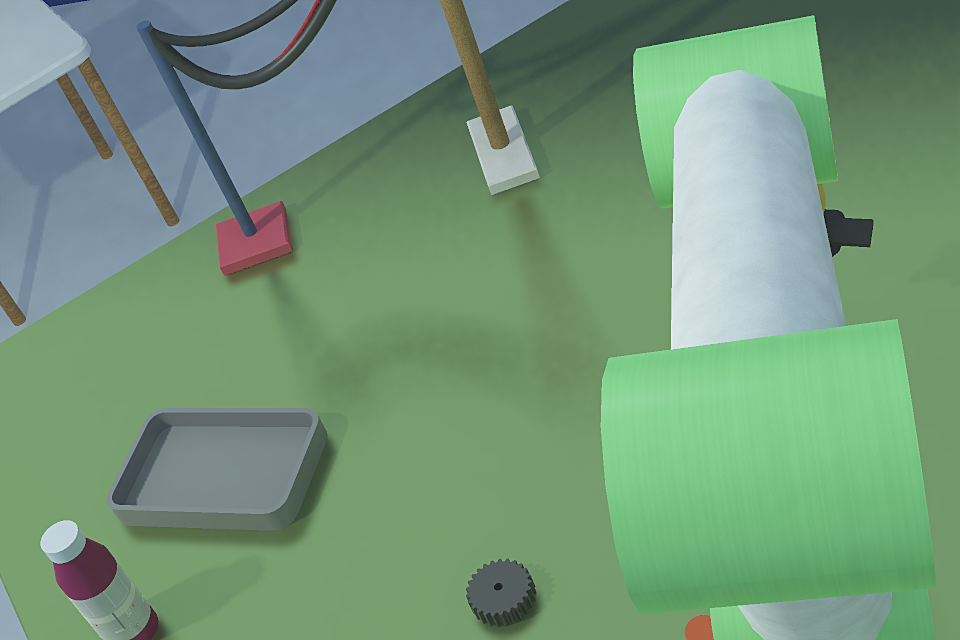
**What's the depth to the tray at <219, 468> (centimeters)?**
About 127cm

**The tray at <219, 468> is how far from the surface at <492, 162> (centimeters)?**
About 41cm

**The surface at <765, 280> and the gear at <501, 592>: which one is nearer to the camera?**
The surface at <765, 280>

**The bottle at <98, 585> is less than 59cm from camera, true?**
No

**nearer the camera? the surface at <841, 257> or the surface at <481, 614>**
The surface at <481, 614>

